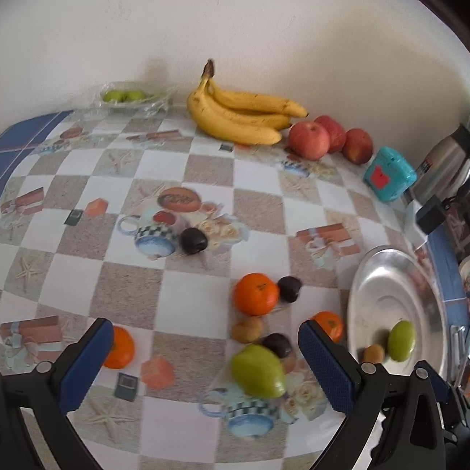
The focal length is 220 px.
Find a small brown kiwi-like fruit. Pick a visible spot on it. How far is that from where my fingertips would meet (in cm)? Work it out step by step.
Where the fingertips would meet: pixel (203, 312), depth ≈ 13.1 cm
Small brown kiwi-like fruit: pixel (247, 329), depth ≈ 17.6 cm
Ahead = object depth - fingertip depth = 17.6 - 13.1 = 4.5 cm
Right of the fingertips ≈ 3.6 cm
Down from the fingertips ≈ 2.8 cm
Distance = √(ahead² + right² + down²) = √(4.5² + 3.6² + 2.8²) = 6.4 cm
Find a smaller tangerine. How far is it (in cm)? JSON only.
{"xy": [330, 325], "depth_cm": 17.0}
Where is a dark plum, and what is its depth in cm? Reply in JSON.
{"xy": [277, 344], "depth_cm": 17.0}
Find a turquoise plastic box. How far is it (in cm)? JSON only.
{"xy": [388, 177], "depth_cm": 27.8}
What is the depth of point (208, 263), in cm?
22.4
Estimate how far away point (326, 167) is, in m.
0.330
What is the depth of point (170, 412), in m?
0.153
